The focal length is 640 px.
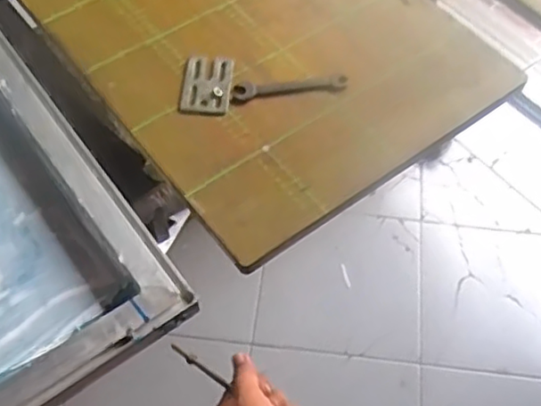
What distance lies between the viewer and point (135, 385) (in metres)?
1.511

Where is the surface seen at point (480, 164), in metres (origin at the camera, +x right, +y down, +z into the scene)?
(0.591, -0.107, 1.782)

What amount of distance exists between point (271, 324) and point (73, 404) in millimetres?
496

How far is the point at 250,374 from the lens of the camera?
0.522 meters

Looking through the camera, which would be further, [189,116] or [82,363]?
[189,116]

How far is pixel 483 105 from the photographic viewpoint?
689mm

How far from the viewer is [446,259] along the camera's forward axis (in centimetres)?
163.8

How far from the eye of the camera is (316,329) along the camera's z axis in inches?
59.98

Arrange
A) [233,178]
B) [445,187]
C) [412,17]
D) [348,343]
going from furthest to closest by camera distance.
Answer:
[445,187] > [348,343] > [412,17] > [233,178]

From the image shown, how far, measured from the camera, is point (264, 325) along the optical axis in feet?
5.042

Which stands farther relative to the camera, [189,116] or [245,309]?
[245,309]

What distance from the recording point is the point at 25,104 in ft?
2.049

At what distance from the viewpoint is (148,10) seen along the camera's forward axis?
757 millimetres

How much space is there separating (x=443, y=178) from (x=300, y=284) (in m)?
0.529

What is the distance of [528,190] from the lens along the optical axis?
1.744m

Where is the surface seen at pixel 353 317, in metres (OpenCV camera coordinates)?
(0.202, 0.278, 1.536)

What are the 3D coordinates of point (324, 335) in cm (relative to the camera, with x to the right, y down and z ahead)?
(13.1, 31.7, 151.9)

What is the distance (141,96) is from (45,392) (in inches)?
12.65

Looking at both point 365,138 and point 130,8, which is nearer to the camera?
point 365,138

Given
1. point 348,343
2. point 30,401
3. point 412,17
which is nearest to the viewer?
point 30,401

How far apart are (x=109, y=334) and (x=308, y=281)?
106.3 cm

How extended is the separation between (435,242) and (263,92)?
3.574 feet

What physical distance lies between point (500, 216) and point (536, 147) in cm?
29.1
